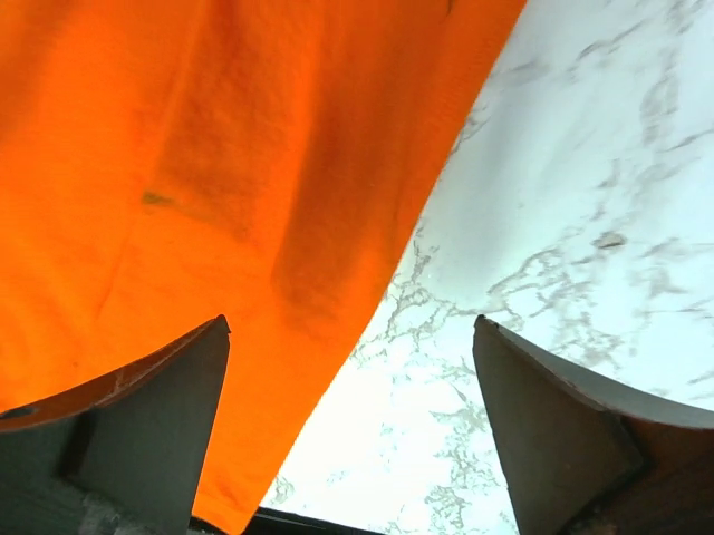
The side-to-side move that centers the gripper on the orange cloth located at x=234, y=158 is 4.2cm left.
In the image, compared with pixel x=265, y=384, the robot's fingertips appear higher.
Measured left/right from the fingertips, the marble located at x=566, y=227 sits 8.9cm right.
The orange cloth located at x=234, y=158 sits 16.2cm from the camera.
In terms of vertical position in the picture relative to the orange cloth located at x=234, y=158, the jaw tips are further down.
